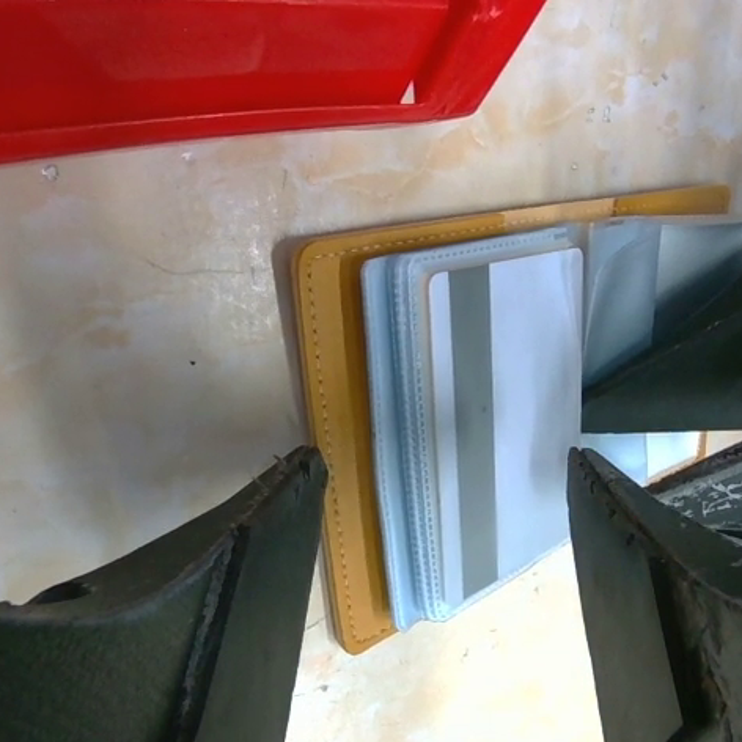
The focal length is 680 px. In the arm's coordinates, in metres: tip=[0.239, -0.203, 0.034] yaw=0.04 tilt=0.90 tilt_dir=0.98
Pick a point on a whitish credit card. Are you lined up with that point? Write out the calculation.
Whitish credit card: pixel (505, 412)
Where the gripper would land if it went straight down: (415, 453)
Offset right in the image ≈ 0.027 m
Offset up in the image ≈ 0.006 m
Image right, in the arm's axes = (cos(yaw), sin(yaw)) = (cos(0.04), sin(0.04)) = (0.999, 0.040)
Image up, in the arm's axes = (-sin(yaw), cos(yaw)) = (-0.040, 0.999)
Move = offset right × image right + offset up × image up = 0.027 × (0.999, 0.040) + 0.006 × (-0.040, 0.999) = (0.027, 0.007) m
New position = tip + move = (0.239, -0.203) + (0.027, 0.007) = (0.266, -0.196) m
Length of the move = √(0.027² + 0.007²) = 0.028 m
Lined up (within 0.02 m)? 0.028 ≥ 0.02, so no
